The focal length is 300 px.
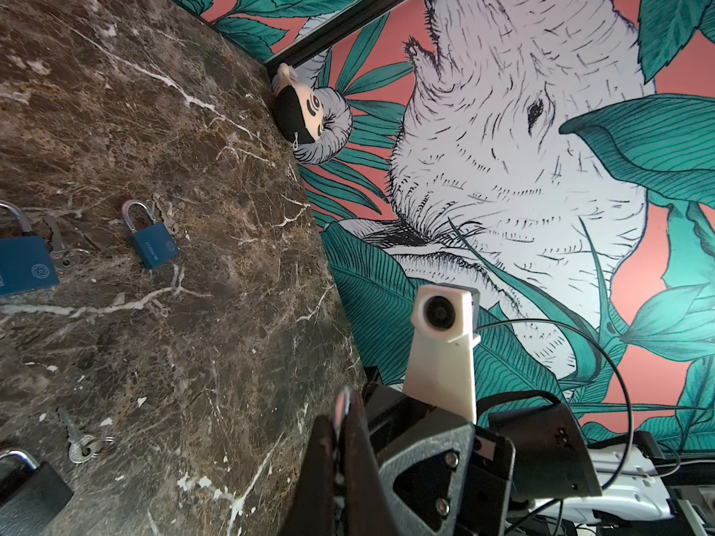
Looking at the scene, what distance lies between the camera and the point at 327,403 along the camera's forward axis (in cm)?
53.3

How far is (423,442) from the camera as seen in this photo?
154mm

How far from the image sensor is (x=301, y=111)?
1.897ft

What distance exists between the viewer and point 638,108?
0.552 meters

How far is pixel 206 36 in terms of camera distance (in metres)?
0.475

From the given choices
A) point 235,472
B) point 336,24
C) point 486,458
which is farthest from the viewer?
point 336,24

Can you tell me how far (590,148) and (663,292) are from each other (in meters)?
0.284

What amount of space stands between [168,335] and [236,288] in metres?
0.112

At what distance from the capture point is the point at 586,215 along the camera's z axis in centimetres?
60.5

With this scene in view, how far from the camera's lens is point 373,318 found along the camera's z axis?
30.24 inches

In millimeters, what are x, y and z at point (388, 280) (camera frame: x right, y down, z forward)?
(70, 26, 739)

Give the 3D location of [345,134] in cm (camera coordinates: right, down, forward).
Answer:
(-3.1, -29.1, 70.4)

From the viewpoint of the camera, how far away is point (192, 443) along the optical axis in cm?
29.0

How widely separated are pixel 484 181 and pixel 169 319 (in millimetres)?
607

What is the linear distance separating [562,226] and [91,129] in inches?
29.11

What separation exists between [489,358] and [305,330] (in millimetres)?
440

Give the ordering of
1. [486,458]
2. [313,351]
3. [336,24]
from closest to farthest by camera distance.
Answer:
1. [486,458]
2. [313,351]
3. [336,24]

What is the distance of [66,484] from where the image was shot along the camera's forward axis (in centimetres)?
19.4

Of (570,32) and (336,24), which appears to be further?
(336,24)

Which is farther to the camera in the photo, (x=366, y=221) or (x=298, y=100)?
(x=366, y=221)

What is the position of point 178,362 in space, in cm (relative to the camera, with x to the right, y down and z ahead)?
(-17.7, 8.7, 29.5)

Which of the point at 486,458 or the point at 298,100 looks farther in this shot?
the point at 298,100

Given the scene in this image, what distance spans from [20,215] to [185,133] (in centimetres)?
22.1
